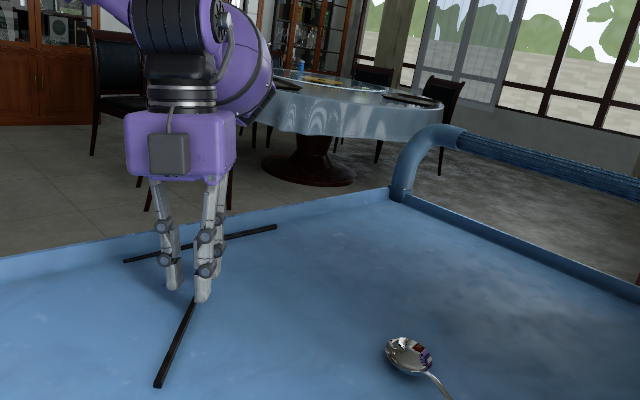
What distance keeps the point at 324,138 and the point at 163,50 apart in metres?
3.371

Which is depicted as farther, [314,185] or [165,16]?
[314,185]

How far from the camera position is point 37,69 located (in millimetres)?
3878

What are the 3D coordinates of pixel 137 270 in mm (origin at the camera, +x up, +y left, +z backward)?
(-84, 217, -540)

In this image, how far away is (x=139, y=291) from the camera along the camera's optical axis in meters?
0.500

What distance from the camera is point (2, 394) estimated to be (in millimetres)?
345

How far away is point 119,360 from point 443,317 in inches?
14.07

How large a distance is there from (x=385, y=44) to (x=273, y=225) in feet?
20.231

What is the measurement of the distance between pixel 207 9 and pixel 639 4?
542.1 cm

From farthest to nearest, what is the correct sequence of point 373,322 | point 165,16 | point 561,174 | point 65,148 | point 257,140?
1. point 257,140
2. point 65,148
3. point 561,174
4. point 373,322
5. point 165,16

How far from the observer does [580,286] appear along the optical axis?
0.691 metres

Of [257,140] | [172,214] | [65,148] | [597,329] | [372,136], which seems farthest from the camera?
[257,140]

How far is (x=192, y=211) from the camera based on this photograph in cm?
275.6

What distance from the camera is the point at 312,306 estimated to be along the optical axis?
52.5 centimetres

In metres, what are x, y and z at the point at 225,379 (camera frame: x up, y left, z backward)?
(-0.157, 0.083, -0.396)

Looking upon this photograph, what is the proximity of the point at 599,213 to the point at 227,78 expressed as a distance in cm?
455.3

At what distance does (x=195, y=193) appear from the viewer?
120.04 inches

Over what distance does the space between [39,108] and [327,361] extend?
14.535ft

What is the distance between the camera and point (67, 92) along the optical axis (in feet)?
13.435

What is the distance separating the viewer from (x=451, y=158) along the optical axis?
215.97 inches

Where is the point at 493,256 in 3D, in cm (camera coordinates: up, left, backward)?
(-9.3, -28.6, -74.8)

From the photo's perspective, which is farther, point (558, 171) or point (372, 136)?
point (372, 136)
